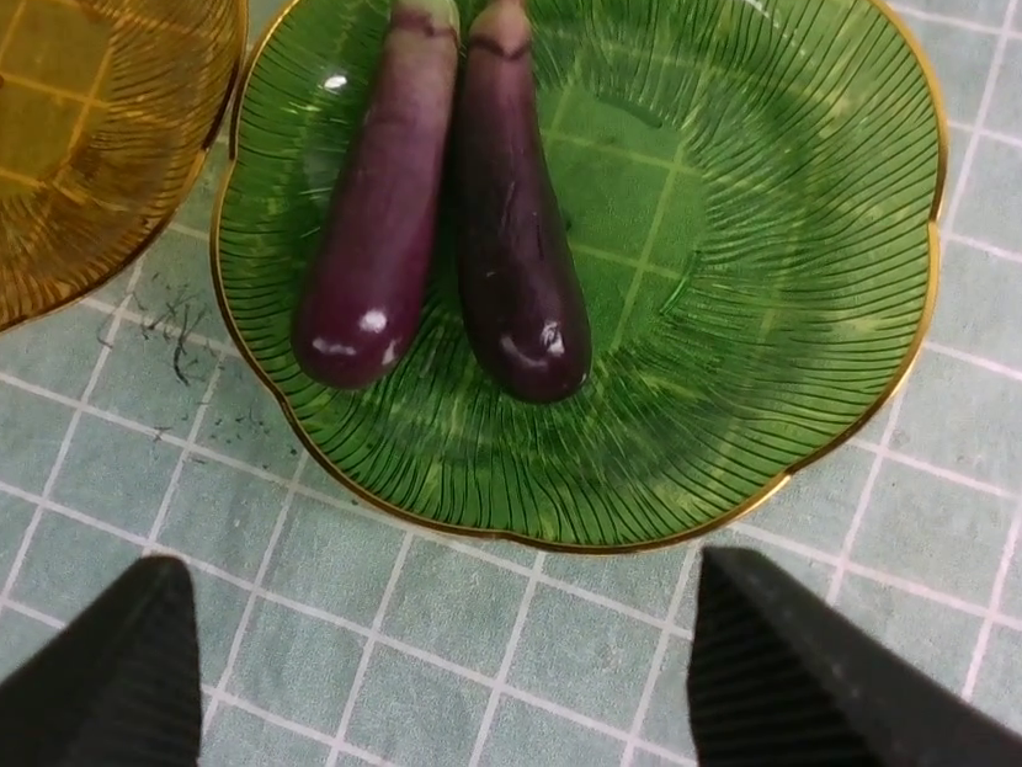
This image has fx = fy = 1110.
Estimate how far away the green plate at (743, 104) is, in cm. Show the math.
Physical span ≈ 24.5 cm
Opposite edges: (216, 216), (936, 216)
Apparent span = 936 - 216 = 720 px
Distance = focal length * physical span / apparent span = 1110 * 24.5 / 720 = 37.8 cm
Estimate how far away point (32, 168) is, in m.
0.467
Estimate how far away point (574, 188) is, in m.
0.422
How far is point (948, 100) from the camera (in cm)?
40.2
